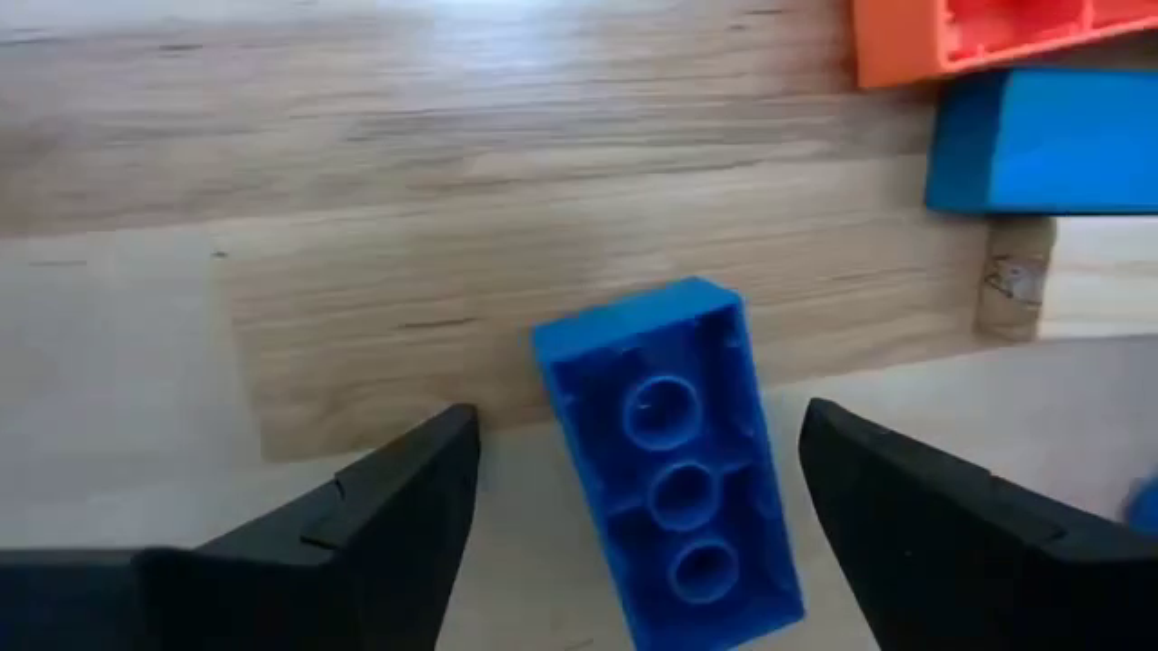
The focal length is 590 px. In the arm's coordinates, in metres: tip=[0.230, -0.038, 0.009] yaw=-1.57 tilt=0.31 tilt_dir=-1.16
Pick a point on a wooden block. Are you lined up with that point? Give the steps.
Wooden block: at (1072, 264)
Where the gripper would land: (638, 433)
Offset right in the picture ~ 0.085 m
Offset up in the picture ~ 0.030 m
Picture right, in the arm's axes = (cos(yaw), sin(yaw)) = (cos(-1.57), sin(-1.57)) = (0.001, -1.000)
Picture up, in the arm's axes = (-sin(yaw), cos(yaw)) = (1.000, 0.001)
Move = offset right * picture right + offset up * picture up = 0.085 * (0.001, -1.000) + 0.030 * (1.000, 0.001) = (0.030, -0.085) m
New position = tip + move = (0.230, -0.038) + (0.030, -0.085) = (0.260, -0.123) m
Length of the move = sqrt(0.030**2 + (-0.085)**2) = 0.090 m
Lined up (within 0.02 m)? 0.090 >= 0.02, so no
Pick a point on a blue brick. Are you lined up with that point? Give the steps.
Blue brick: at (1046, 129)
Where the gripper would land: (638, 433)
Offset right in the picture ~ 0.075 m
Offset up in the picture ~ 0.055 m
Picture right, in the arm's axes = (cos(yaw), sin(yaw)) = (cos(-1.57), sin(-1.57)) = (0.001, -1.000)
Picture up, in the arm's axes = (-sin(yaw), cos(yaw)) = (1.000, 0.001)
Move = offset right * picture right + offset up * picture up = 0.075 * (0.001, -1.000) + 0.055 * (1.000, 0.001) = (0.055, -0.075) m
New position = tip + move = (0.230, -0.038) + (0.055, -0.075) = (0.285, -0.113) m
Length of the move = sqrt(0.055**2 + (-0.075)**2) = 0.093 m
Lined up (within 0.02 m)? 0.093 >= 0.02, so no
